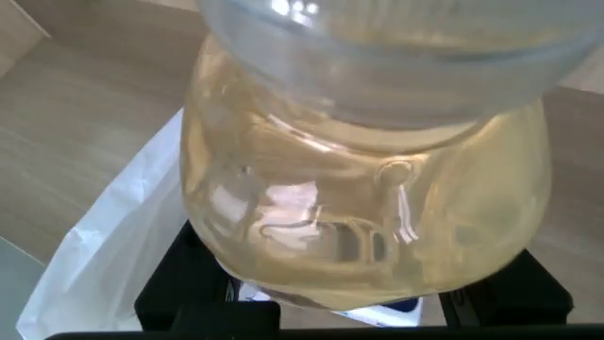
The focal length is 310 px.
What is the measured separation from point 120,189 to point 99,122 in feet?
1.047

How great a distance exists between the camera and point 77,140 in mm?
504

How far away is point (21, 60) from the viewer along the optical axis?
610mm

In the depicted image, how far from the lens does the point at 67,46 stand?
639 mm

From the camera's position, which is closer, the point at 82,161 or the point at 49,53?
the point at 82,161

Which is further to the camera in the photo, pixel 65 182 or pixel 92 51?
pixel 92 51

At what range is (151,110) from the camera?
1.698ft

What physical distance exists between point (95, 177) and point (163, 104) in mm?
155

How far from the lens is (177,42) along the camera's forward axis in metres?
0.603

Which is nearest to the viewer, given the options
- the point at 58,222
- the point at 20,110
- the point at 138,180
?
the point at 138,180

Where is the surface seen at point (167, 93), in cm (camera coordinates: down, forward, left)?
(-13.0, 53.3, 23.0)

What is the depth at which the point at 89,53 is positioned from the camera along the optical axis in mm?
619

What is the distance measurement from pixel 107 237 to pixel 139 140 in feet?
0.875

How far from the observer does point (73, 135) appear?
510 millimetres

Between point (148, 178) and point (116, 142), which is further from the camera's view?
point (116, 142)

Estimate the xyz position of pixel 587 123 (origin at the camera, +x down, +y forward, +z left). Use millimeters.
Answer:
(-61, 412, -385)

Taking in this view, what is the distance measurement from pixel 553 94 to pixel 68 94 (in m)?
0.797

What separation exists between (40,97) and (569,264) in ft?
2.753

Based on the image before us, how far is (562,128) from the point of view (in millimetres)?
412

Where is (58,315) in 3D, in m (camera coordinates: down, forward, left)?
(0.117, 0.244, 0.192)

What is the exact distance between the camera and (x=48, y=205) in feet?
1.474

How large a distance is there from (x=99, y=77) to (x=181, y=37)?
0.171 metres

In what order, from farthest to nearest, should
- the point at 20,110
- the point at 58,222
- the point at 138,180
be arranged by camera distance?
the point at 20,110 > the point at 58,222 > the point at 138,180
